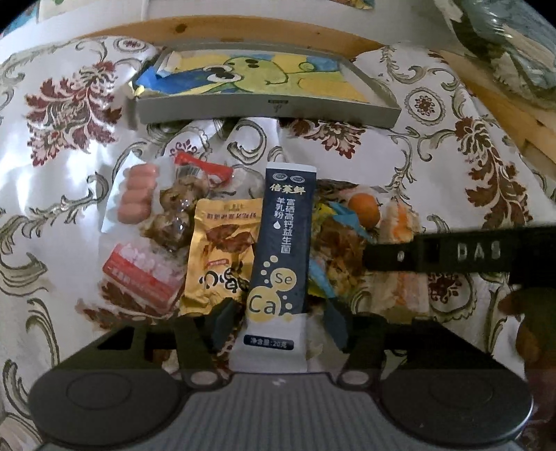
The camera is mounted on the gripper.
<question>Which sits in front relative to the camera, point (426, 53) or point (364, 397)?</question>
<answer>Point (364, 397)</answer>
<question>Please compute the straight-line distance between point (364, 397) and point (263, 267).</question>
<answer>121 mm</answer>
<question>Estimate the true distance between point (426, 53) and point (299, 178).</question>
<answer>441 mm</answer>
<question>Estimate the distance from the camera to point (263, 267).</question>
<answer>166 mm</answer>
